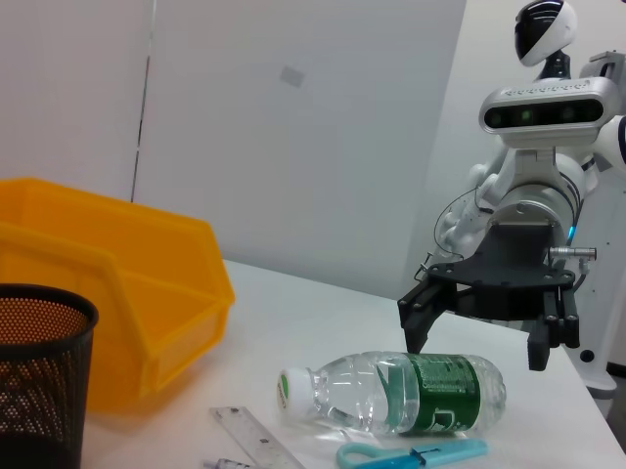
How far is the surface at (352, 256) from the surface at (446, 156)? Use cm. No need to be exact.
169 cm

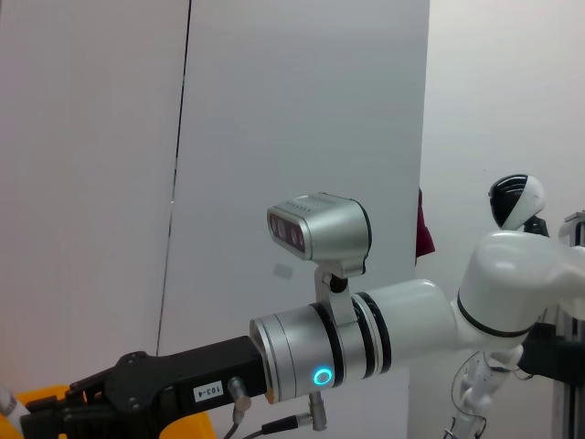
How far is the surface at (211, 326) from the surface at (366, 392)? Use cm. No need to be exact.
26 cm

